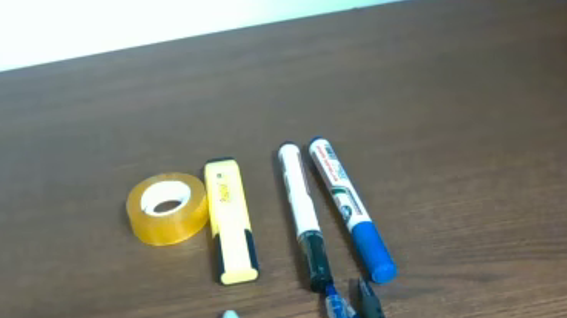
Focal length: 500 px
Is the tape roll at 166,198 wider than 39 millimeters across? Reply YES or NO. YES
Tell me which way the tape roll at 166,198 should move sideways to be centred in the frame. right
